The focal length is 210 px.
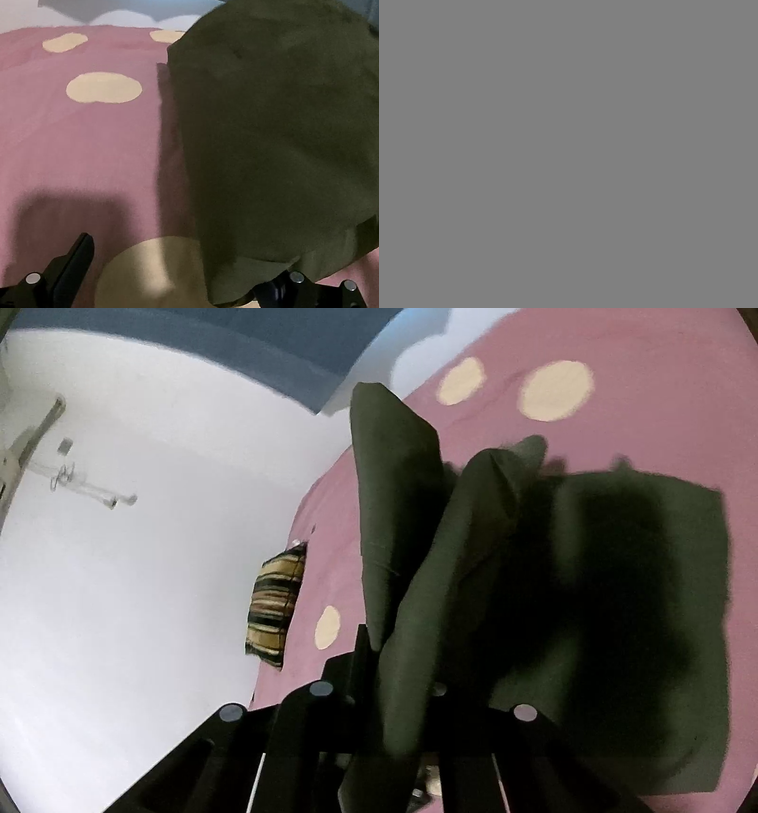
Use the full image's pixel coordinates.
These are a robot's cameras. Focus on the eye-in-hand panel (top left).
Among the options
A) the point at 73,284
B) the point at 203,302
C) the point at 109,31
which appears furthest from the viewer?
the point at 109,31

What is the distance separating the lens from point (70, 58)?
295 mm

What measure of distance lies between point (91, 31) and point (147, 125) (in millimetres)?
375

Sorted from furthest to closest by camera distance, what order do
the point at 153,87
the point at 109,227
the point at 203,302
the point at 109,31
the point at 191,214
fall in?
the point at 109,31, the point at 153,87, the point at 191,214, the point at 109,227, the point at 203,302

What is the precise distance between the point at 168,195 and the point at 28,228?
0.363 feet

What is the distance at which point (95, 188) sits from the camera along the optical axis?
0.15 meters

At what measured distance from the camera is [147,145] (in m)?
0.20

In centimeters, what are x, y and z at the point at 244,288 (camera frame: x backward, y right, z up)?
(-7.3, 2.5, -5.6)

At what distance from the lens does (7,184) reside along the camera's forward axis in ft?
0.41

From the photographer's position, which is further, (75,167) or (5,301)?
(75,167)

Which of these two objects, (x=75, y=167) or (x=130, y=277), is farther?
(x=75, y=167)

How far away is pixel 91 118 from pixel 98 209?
0.369 feet

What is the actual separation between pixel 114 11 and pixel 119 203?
73.2 centimetres

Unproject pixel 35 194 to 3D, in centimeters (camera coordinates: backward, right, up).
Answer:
(-12.7, -11.9, -2.8)

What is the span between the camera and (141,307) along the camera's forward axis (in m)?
0.10

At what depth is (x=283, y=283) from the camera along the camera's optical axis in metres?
0.07

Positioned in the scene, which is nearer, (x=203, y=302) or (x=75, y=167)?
(x=203, y=302)

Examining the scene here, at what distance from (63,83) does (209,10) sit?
620 mm

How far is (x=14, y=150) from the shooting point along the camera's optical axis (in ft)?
0.49

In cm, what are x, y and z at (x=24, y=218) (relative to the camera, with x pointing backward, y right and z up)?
(-11.1, -11.8, -4.4)

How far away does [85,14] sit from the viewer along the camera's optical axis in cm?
56.3

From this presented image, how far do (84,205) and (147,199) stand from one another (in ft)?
0.16

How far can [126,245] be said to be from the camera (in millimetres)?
123
